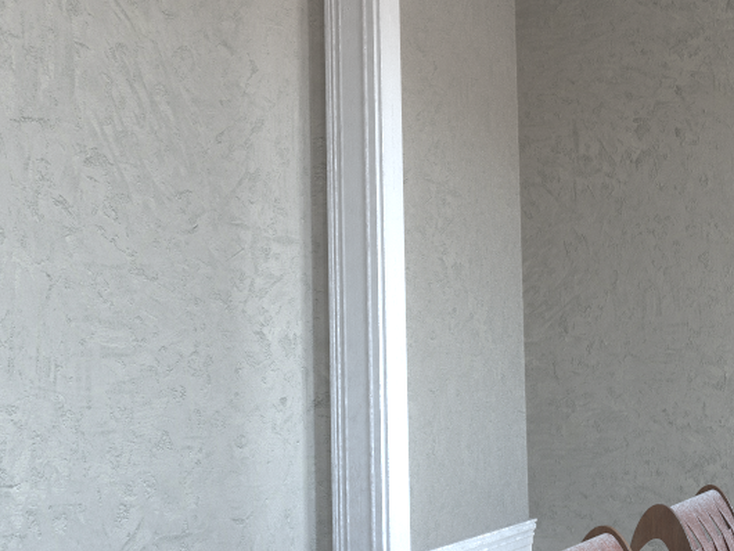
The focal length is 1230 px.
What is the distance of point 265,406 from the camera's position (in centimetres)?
417

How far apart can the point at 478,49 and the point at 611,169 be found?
965mm

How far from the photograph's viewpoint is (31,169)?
10.6ft

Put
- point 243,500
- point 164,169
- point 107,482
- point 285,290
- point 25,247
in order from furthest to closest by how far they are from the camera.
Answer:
point 285,290 > point 243,500 > point 164,169 > point 107,482 > point 25,247

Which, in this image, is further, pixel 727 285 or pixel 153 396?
pixel 727 285

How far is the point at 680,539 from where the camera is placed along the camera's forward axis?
2.03m

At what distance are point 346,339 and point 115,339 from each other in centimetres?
111

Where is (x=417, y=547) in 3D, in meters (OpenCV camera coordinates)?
(0.21, 1.16, 5.20)

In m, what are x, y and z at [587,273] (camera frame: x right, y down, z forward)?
(1.18, -0.01, 6.48)

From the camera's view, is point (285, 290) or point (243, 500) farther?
point (285, 290)

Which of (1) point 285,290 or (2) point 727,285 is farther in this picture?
(2) point 727,285

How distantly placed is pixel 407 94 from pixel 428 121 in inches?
9.2

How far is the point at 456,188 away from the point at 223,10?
6.61ft

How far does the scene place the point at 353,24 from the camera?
178 inches

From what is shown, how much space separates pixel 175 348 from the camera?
3733 millimetres

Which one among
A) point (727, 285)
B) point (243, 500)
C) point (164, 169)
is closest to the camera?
point (164, 169)

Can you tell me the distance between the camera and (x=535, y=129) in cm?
669

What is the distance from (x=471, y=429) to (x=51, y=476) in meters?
2.93

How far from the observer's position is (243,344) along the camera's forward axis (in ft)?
13.3

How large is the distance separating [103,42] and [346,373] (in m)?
1.47

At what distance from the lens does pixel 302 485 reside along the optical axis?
435 centimetres

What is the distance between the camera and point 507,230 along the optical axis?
6.49 meters

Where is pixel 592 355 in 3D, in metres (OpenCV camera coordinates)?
(1.19, 0.42, 6.43)
